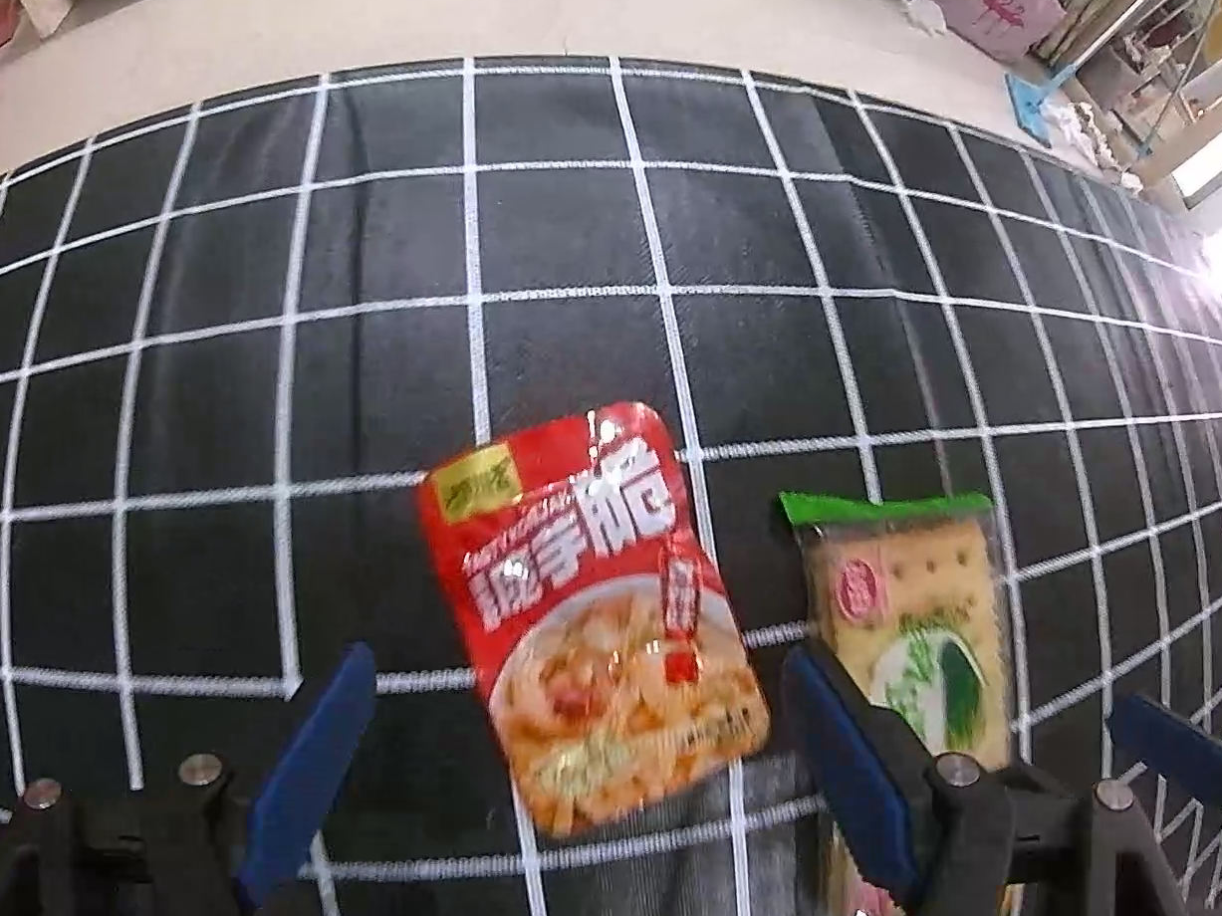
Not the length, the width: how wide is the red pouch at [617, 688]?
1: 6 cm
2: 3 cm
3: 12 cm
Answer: 1
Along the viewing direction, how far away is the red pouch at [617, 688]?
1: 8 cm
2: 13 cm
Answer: 2
